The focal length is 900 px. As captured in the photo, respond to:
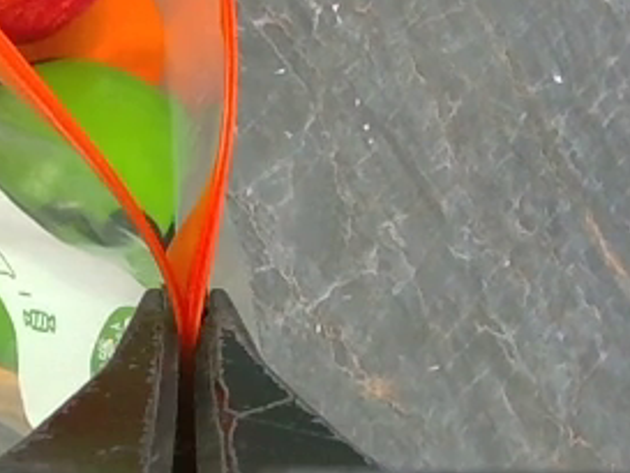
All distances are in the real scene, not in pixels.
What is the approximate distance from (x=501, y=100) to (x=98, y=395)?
430mm

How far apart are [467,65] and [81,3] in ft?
1.015

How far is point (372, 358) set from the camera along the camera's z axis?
47.2 cm

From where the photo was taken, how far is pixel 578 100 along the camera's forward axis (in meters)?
0.529

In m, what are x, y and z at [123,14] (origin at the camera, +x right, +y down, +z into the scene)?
(-0.047, -0.054, 0.214)

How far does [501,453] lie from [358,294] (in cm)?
14.1

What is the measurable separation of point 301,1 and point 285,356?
0.171 metres

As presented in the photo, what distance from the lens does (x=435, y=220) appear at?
0.484 meters

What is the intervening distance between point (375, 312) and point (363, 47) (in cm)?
13.4

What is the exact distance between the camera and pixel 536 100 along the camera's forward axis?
1.679 feet

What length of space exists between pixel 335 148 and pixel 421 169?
54 mm

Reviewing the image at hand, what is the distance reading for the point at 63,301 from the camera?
159mm

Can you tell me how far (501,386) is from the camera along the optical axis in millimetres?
523

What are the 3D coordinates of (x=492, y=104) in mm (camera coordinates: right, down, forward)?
(94, -71, 495)

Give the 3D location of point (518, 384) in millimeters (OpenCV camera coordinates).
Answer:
(113, 83, 529)

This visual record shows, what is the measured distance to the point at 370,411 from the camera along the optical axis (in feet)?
1.558

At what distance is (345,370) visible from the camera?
1.521ft

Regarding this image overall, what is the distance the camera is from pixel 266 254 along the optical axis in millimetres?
430
